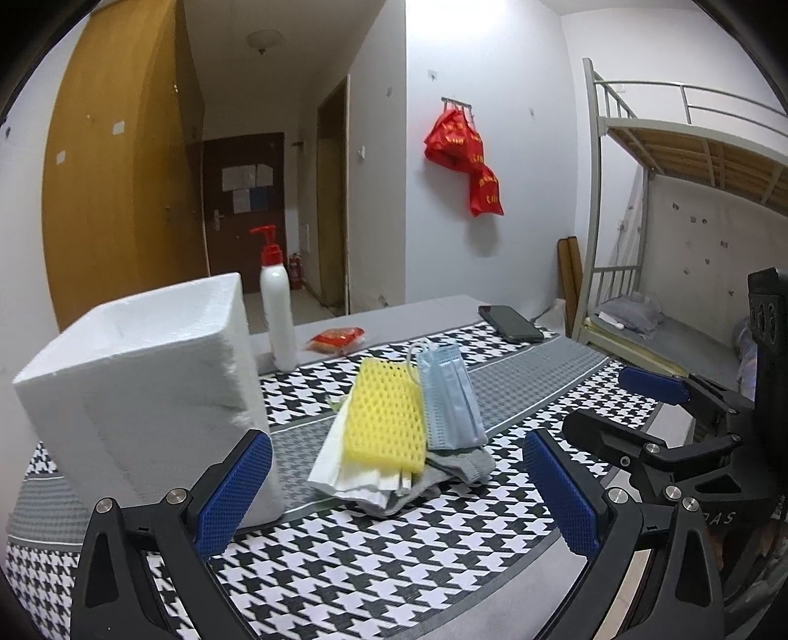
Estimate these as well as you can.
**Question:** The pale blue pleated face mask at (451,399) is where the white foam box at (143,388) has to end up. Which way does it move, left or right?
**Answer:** right

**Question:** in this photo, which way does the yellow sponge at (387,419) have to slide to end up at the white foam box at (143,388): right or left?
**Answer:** left

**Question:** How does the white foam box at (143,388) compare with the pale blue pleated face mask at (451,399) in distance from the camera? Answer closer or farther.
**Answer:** closer

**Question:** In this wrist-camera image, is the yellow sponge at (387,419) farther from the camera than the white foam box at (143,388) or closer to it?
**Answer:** farther

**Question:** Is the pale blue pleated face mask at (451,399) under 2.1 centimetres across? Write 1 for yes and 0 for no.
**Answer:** 0

